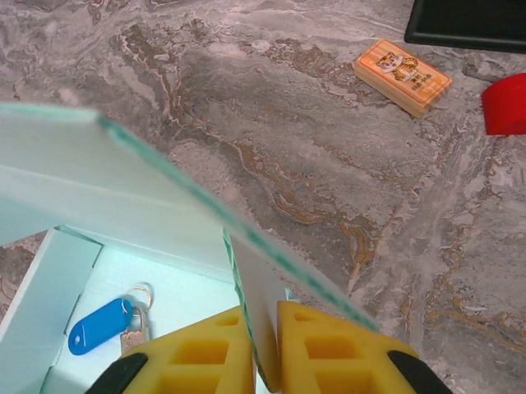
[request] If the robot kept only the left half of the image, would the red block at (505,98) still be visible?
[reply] No.
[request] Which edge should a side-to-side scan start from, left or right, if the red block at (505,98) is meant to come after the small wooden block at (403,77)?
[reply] Left.
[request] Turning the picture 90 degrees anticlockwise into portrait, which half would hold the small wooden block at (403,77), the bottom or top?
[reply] Top.
